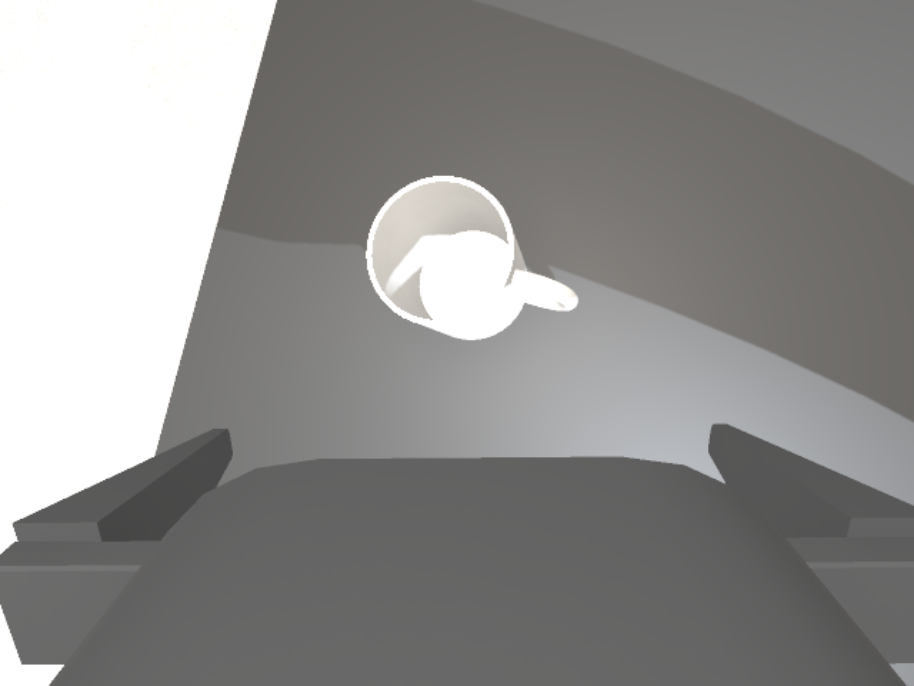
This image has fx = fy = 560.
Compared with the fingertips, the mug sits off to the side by 0.8 cm left.
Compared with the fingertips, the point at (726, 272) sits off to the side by 17.3 cm right.
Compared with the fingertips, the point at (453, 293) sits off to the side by 0.9 cm left.
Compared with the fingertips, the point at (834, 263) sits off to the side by 23.7 cm right.
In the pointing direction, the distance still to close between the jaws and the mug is 29.1 cm.
